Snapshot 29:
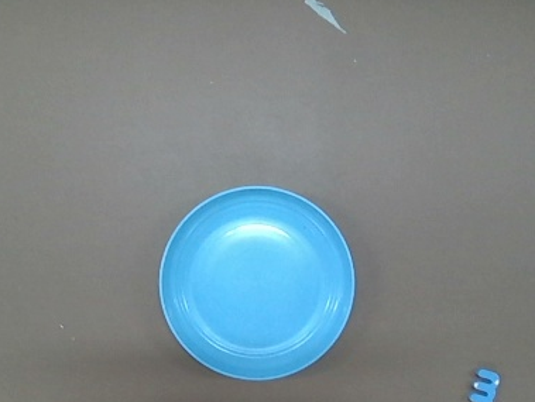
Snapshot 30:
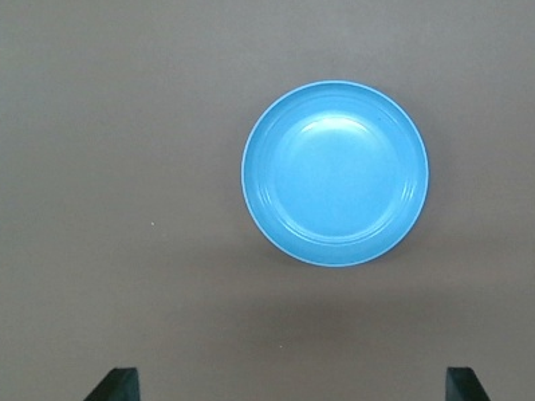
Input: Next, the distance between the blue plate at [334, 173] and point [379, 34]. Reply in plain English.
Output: Straight-line distance, the blue plate at [334, 173] to point [379, 34]: 157 mm.
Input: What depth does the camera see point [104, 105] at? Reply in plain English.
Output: Point [104, 105] sits 593 mm from the camera.
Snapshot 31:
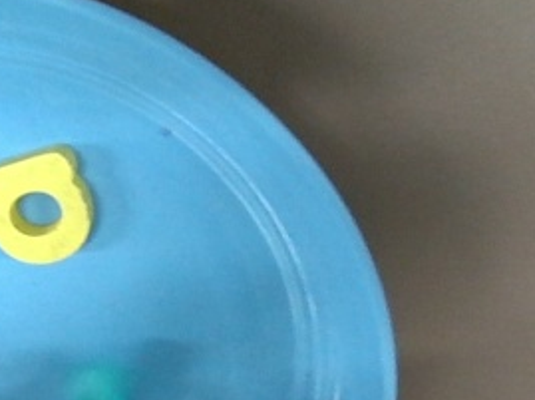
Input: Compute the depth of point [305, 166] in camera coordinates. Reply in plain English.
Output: Point [305, 166] sits 157 mm from the camera.
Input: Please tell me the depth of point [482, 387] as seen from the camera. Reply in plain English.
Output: Relative to the camera, point [482, 387] sits at a depth of 209 mm.
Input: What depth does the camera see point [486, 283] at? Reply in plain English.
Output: Judging by eye, point [486, 283] is 198 mm from the camera.
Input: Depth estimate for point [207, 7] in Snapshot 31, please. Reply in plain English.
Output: Relative to the camera, point [207, 7] in Snapshot 31 sits at a depth of 172 mm.
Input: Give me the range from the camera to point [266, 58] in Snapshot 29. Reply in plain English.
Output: The depth of point [266, 58] in Snapshot 29 is 586 mm.
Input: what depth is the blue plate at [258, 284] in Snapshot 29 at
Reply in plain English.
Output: The z-distance from the camera to the blue plate at [258, 284] in Snapshot 29 is 566 mm.
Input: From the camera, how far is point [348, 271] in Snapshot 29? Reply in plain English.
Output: The picture puts point [348, 271] in Snapshot 29 at a depth of 555 mm.
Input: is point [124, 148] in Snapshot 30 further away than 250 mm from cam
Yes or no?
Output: Yes.
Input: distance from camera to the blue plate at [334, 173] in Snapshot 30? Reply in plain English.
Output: The estimated depth of the blue plate at [334, 173] in Snapshot 30 from the camera is 560 mm.
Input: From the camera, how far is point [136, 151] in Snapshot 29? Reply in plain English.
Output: In camera coordinates, point [136, 151] in Snapshot 29 has a depth of 574 mm.
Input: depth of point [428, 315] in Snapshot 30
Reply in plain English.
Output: The camera is separated from point [428, 315] in Snapshot 30 by 575 mm.
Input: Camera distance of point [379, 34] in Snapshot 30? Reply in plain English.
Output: Judging by eye, point [379, 34] in Snapshot 30 is 540 mm from the camera.
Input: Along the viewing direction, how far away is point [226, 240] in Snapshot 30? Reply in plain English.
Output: The z-distance from the camera to point [226, 240] in Snapshot 30 is 595 mm.
